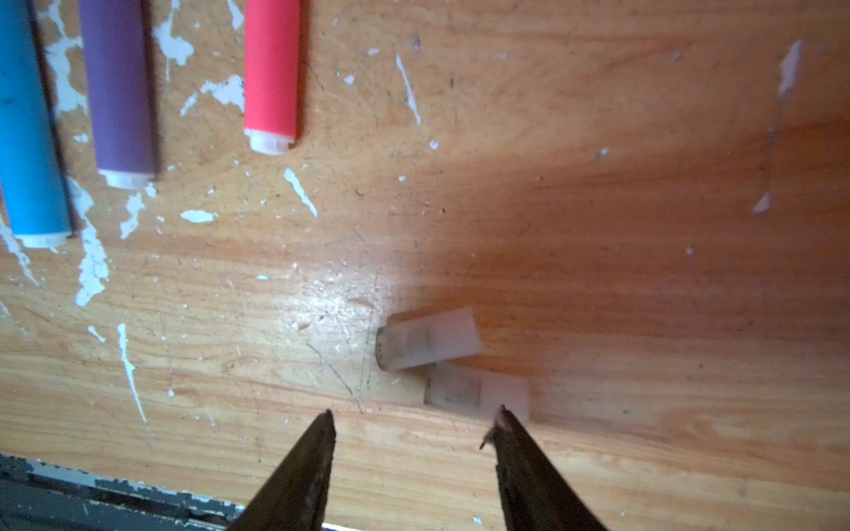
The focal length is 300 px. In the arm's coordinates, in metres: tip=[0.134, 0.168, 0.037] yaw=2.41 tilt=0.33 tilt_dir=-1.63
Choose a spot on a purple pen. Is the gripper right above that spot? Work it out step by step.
Purple pen: pixel (110, 19)
Going straight down, the gripper lands at: (421, 392)
Error right in the image ≈ -0.104 m
Error up in the image ≈ 0.120 m
Image right, in the arm's axes = (cos(yaw), sin(yaw)) = (cos(2.41), sin(2.41)) = (-0.744, 0.668)
Image up, in the arm's axes = (-sin(yaw), cos(yaw)) = (-0.668, -0.744)
Move = error right × image right + error up × image up = -0.104 × (-0.744, 0.668) + 0.120 × (-0.668, -0.744) = (-0.003, -0.159) m
Goal = tip + move = (0.134, 0.168) + (-0.003, -0.159) = (0.131, 0.009) m
Length of the move = √((-0.003)² + (-0.159)²) = 0.159 m
Lined up (within 0.02 m)? 0.159 ≥ 0.02, so no
